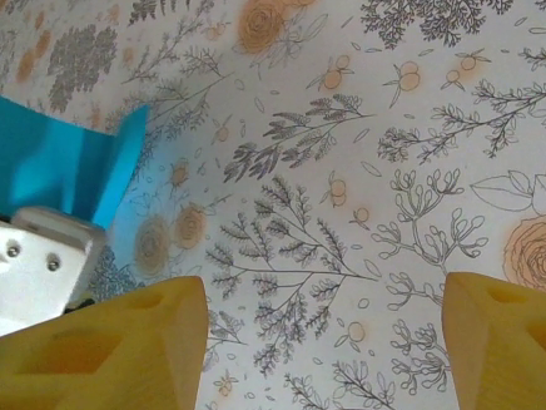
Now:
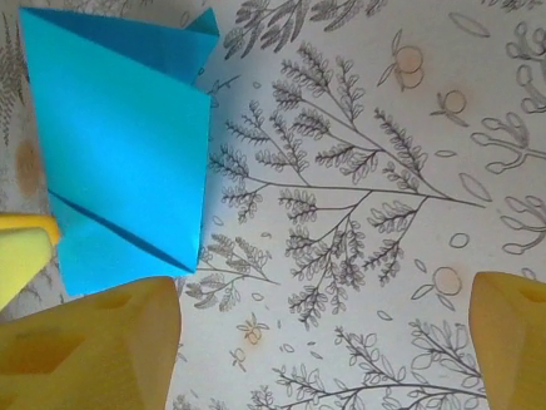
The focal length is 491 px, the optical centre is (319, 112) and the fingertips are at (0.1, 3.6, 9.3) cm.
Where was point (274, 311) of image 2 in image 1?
[243, 366]
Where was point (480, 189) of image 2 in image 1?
[375, 269]
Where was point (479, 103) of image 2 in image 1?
[375, 215]
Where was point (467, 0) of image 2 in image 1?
[370, 154]
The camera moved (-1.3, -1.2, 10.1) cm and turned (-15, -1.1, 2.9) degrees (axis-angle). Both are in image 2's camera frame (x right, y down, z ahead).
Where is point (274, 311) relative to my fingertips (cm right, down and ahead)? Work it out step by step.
Match in image 1: (243, 366)
Lens distortion: small
With the camera's turn undone = (243, 366) rotated by (15, 1.1, -2.9) degrees = (268, 222)
Disparity in y = 222 - 311 = -89 px
Pixels from centre = 222 - 112 = 110 px
Depth = (focal length * move down - pixels from centre * move ahead) / disparity = (491 * (-1.2) - 110 * 10.1) / (-89) = (-589.2 - 1111) / (-89) = -1700.2 / (-89) = 19.1 cm
Right of the camera = (x - centre x) * depth / focal length = (274 - 319) * 19.1 / 491 = -1.8 cm
Down from the camera = (y - centre y) * depth / focal length = (311 - 112) * 19.1 / 491 = 7.7 cm
Offset = (right, down, depth) - fingertips = (-1.8, 7.7, 19.1) - (0.1, 3.6, 9.3) = (-1.9, 4.1, 9.8) cm
Between the fingers? no
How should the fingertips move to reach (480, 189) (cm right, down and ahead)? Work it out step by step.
Match in image 1: (375, 269)
Lens distortion: small
With the camera's turn undone = (375, 269) rotated by (15, 1.1, -2.9) degrees = (386, 133)
Disparity in x = 386 - 480 = -94 px
Pixels from centre = 386 - 319 = 67 px
Depth = (focal length * move right - pixels from centre * move ahead) / disparity = (491 * (-1.3) - 67 * 10.1) / (-94) = (-638.3 - 676.7) / (-94) = -1315 / (-94) = 14.0 cm
Right of the camera = (x - centre x) * depth / focal length = (480 - 319) * 14.0 / 491 = 4.6 cm
Down from the camera = (y - centre y) * depth / focal length = (189 - 112) * 14.0 / 491 = 2.2 cm
Offset = (right, down, depth) - fingertips = (4.6, 2.2, 14.0) - (0.1, 3.6, 9.3) = (4.5, -1.4, 4.7) cm
Between the fingers? no
